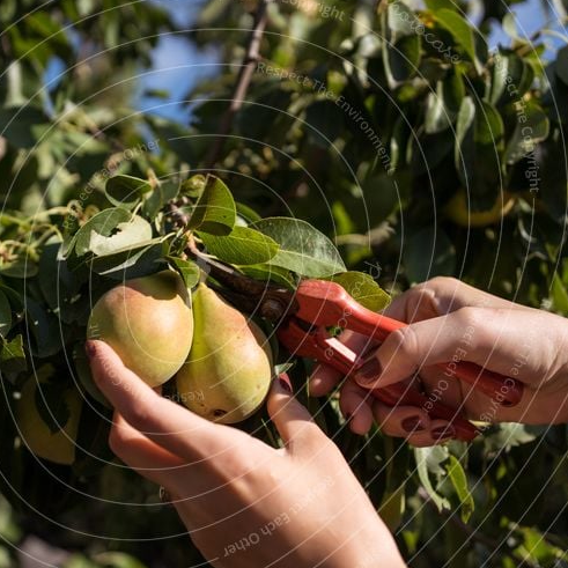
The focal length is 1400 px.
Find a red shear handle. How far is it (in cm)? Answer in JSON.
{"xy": [381, 326], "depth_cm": 78.8}
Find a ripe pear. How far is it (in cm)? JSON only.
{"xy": [225, 362], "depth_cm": 75.7}
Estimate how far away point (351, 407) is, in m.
0.811
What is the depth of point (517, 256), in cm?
102.1
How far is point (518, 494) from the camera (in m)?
1.010
